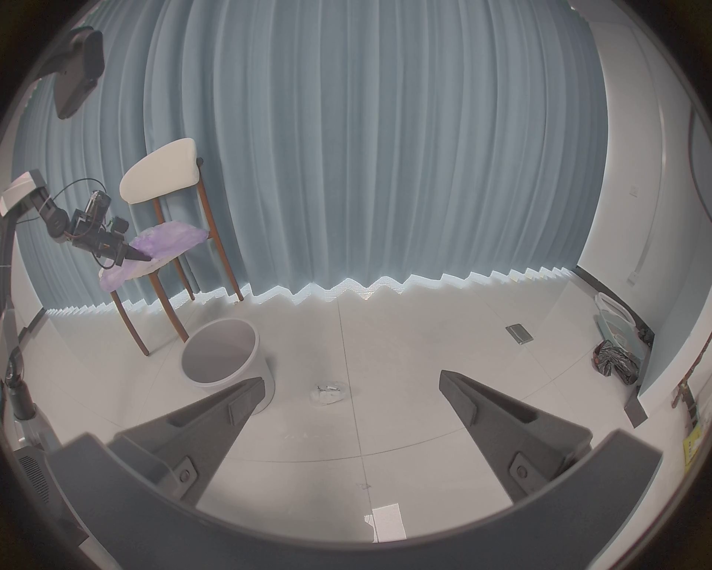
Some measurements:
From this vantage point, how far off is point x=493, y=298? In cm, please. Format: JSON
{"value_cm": 94.1}

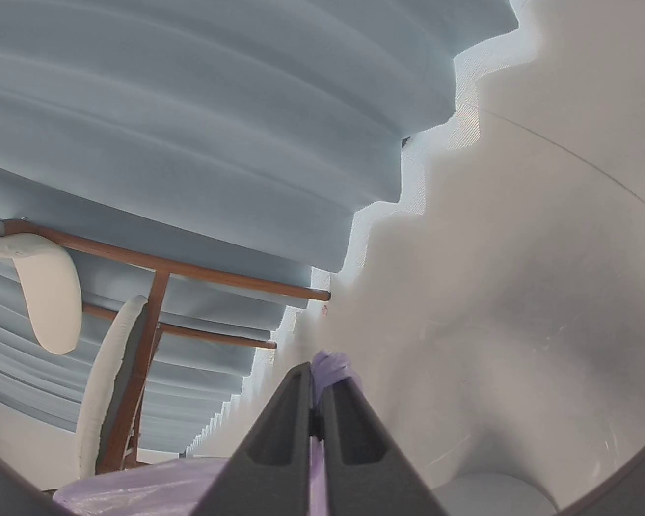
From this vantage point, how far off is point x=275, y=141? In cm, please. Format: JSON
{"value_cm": 34.1}

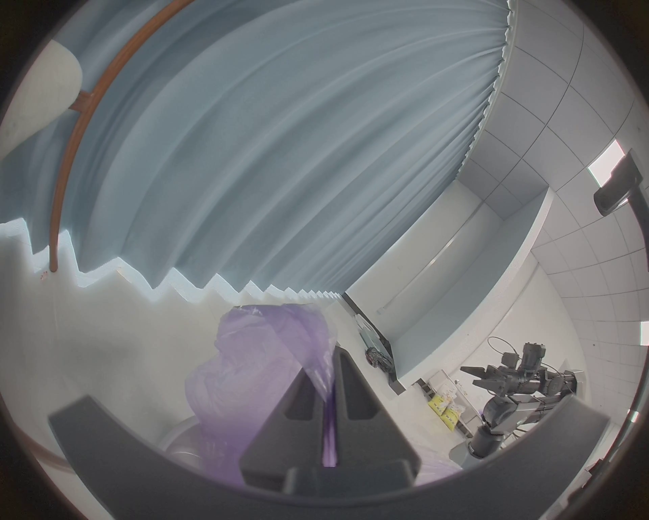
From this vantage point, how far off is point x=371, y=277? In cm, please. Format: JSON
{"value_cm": 247.0}

